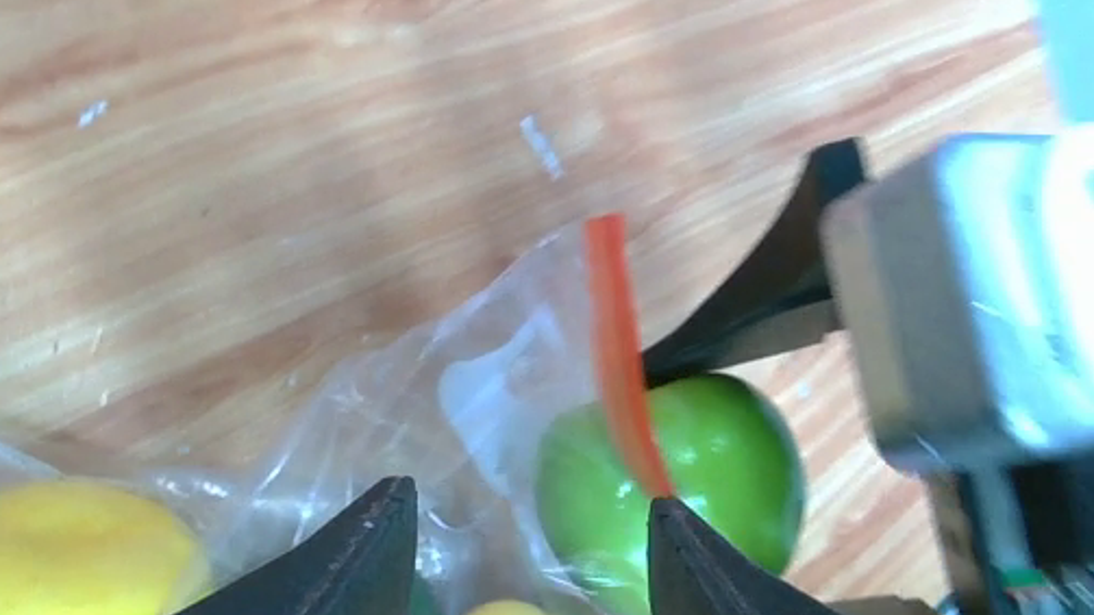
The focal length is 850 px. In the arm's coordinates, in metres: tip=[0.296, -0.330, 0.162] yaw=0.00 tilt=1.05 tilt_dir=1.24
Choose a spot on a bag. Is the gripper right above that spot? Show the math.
Bag: pixel (368, 418)
Going straight down, the gripper lands at: (303, 490)
Offset right in the image ≈ 0.021 m
Offset up in the image ≈ 0.025 m
Image right, in the arm's axes = (cos(yaw), sin(yaw)) = (cos(0.00), sin(0.00)) = (1.000, 0.000)
Image up, in the arm's axes = (-sin(yaw), cos(yaw)) = (0.000, 1.000)
Move = offset right * image right + offset up * image up = 0.021 * (1.000, 0.000) + 0.025 * (0.000, 1.000) = (0.021, 0.025) m
Target = tip + move = (0.296, -0.330) + (0.021, 0.025) = (0.317, -0.305) m
Distance to move = sqrt(0.021^2 + 0.025^2) = 0.033 m
Lined up (within 0.02 m)? 0.033 >= 0.02, so no
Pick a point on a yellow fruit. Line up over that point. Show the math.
Yellow fruit: pixel (42, 572)
Going straight down, the gripper lands at: (303, 490)
Offset right in the image ≈ -0.074 m
Offset up in the image ≈ -0.019 m
Image right, in the arm's axes = (cos(yaw), sin(yaw)) = (cos(0.00), sin(0.00)) = (1.000, 0.000)
Image up, in the arm's axes = (-sin(yaw), cos(yaw)) = (0.000, 1.000)
Move = offset right * image right + offset up * image up = -0.074 * (1.000, 0.000) + (-0.019) * (0.000, 1.000) = (-0.074, -0.019) m
Target = tip + move = (0.296, -0.330) + (-0.074, -0.019) = (0.222, -0.349) m
Distance to move = sqrt((-0.074)^2 + (-0.019)^2) = 0.076 m
Lined up to begin with (within 0.02 m)? 0.076 >= 0.02, so no
